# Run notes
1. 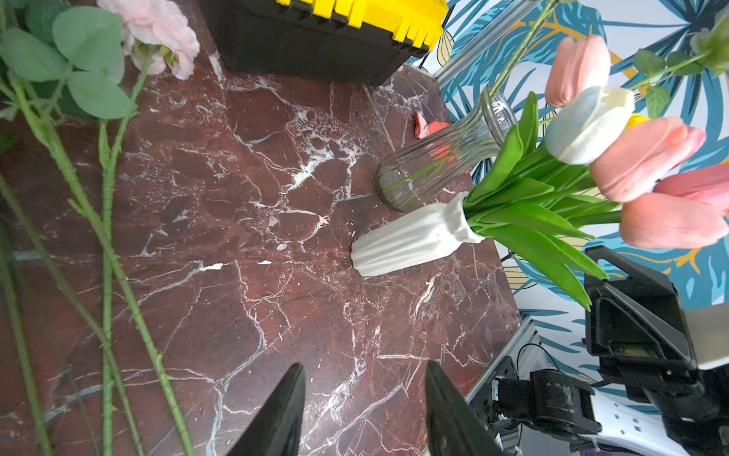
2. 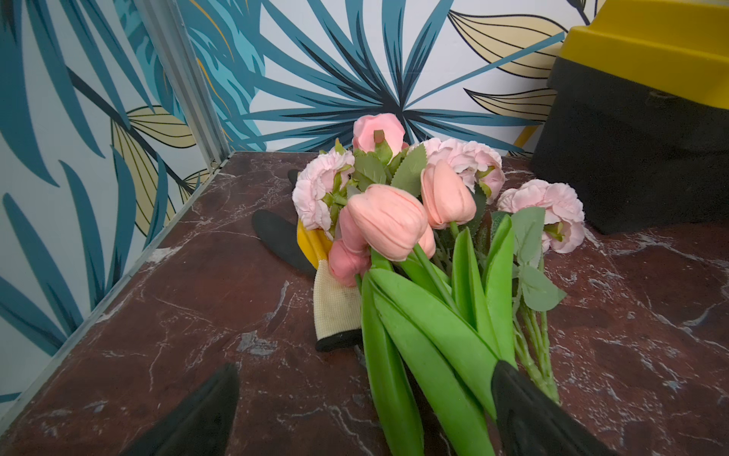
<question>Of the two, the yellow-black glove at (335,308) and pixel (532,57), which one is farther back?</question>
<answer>pixel (532,57)</answer>
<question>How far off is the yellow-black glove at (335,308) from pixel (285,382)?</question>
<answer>roughly 5.8 centimetres</answer>
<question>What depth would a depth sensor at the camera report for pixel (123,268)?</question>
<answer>roughly 30.7 centimetres</answer>
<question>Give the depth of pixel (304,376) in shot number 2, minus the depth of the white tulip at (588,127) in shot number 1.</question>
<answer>4.1 centimetres</answer>
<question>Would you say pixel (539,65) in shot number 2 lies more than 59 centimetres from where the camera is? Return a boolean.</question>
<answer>false</answer>
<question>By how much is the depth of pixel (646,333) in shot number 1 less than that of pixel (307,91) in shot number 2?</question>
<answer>17.5 centimetres</answer>
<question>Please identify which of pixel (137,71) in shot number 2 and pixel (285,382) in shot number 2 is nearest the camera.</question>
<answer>pixel (285,382) in shot number 2</answer>
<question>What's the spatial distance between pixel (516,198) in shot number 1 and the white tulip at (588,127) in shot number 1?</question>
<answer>roughly 7.5 centimetres</answer>
